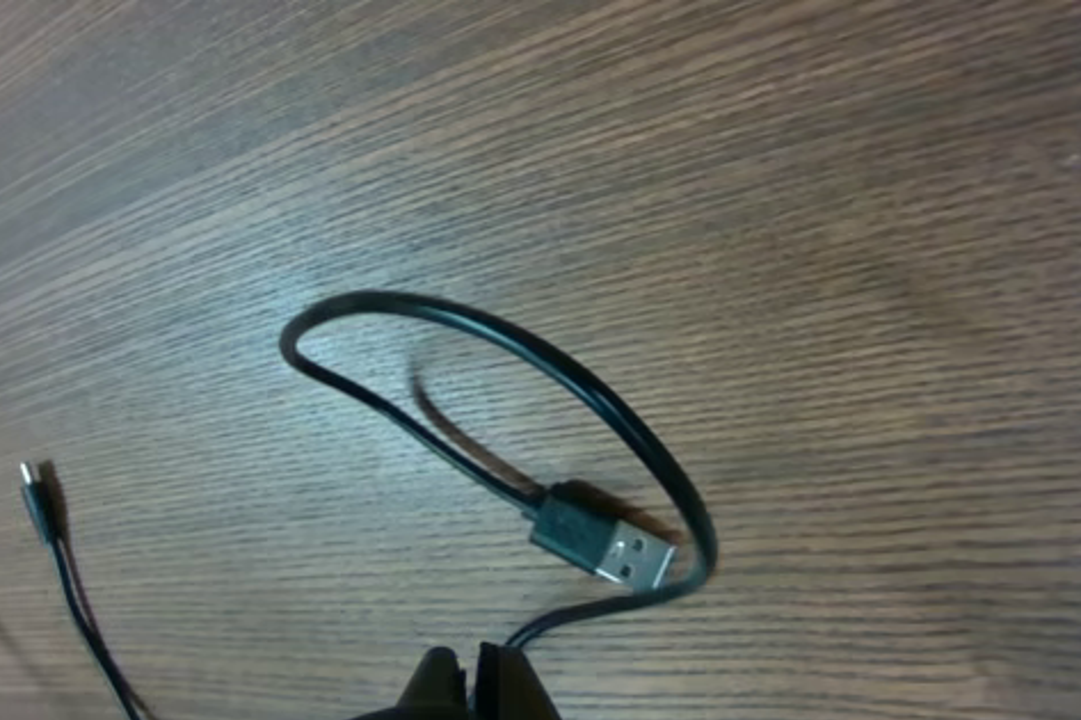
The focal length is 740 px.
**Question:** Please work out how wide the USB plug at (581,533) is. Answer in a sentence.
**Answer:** The USB plug at (581,533) has a width of 1.4 centimeters.

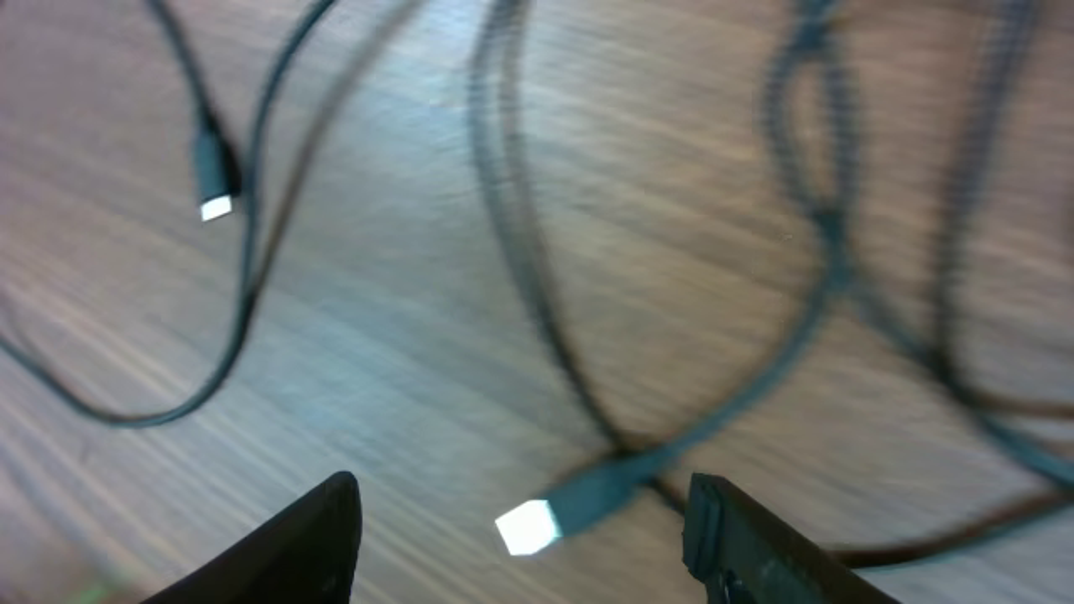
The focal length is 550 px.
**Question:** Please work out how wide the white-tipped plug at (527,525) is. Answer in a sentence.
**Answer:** The white-tipped plug at (527,525) has a width of 1.5 centimeters.

